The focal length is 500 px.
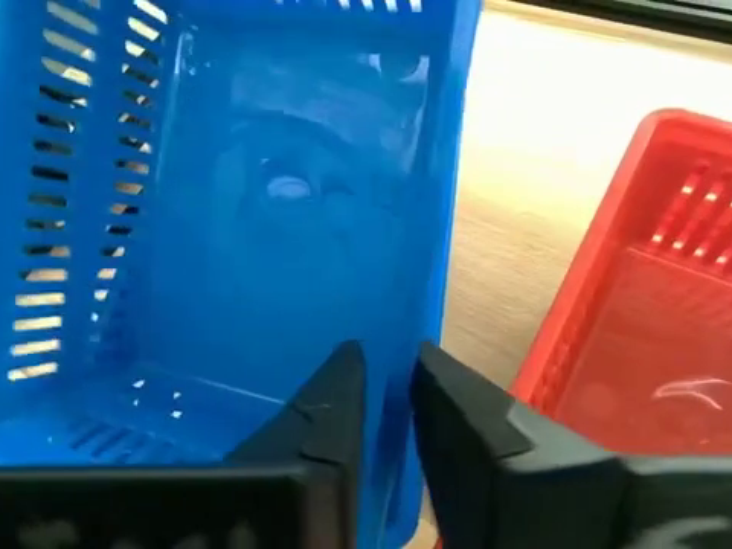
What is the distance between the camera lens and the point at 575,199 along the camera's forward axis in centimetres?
38.9

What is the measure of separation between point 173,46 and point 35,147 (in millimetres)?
61

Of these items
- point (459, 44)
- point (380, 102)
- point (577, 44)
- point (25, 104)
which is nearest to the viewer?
point (459, 44)

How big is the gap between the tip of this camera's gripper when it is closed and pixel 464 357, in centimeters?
25.0

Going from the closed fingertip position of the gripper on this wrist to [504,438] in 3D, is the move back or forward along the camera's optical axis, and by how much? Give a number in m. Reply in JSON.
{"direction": "back", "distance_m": 0.045}

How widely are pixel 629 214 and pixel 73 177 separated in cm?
17.8

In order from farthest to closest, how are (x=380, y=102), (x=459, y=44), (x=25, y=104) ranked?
(x=380, y=102)
(x=25, y=104)
(x=459, y=44)

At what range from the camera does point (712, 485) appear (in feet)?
0.117

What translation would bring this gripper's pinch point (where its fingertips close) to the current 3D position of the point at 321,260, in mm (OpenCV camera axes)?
(-20, -23, 53)

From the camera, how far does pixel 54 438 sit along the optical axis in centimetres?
13.4

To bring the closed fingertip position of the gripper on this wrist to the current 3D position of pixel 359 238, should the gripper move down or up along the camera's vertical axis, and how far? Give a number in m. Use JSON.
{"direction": "up", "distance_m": 0.030}

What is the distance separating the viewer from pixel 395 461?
9.9cm

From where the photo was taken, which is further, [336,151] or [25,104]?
[336,151]

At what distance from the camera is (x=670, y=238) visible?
0.185 metres

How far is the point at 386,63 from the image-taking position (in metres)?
0.161

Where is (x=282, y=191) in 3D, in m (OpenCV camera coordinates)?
(-0.028, -0.028, 0.166)

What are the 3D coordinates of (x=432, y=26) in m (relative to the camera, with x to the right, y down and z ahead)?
(0.021, -0.080, 0.159)

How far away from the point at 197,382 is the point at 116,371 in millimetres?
28

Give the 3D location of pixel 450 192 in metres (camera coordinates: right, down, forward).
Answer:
(0.016, -0.016, 0.098)

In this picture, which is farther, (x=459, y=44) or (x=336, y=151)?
(x=336, y=151)

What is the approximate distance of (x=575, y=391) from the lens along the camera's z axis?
0.180m

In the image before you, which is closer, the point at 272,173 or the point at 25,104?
the point at 25,104

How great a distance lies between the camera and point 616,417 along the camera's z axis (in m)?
0.177

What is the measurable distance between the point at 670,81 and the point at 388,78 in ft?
1.224

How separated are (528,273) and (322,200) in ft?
0.805

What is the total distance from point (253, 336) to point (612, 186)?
120 mm

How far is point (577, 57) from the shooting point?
0.453 m
